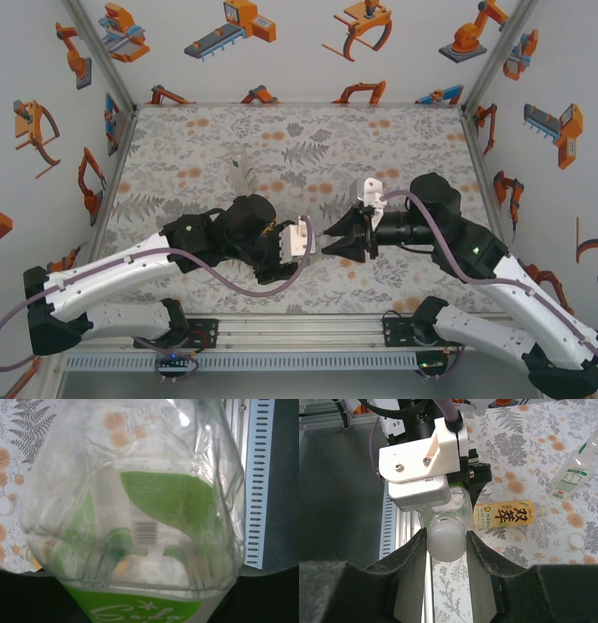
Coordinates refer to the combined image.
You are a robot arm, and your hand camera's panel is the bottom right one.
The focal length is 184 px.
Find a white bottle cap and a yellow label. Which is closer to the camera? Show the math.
White bottle cap: pixel (446, 538), depth: about 13.8 cm
Yellow label: pixel (504, 514), depth: about 43.1 cm
Depths: 13.8 < 43.1
Closer: white bottle cap
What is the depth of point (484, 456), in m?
0.592
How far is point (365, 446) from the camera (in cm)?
65.1
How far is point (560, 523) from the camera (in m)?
0.471
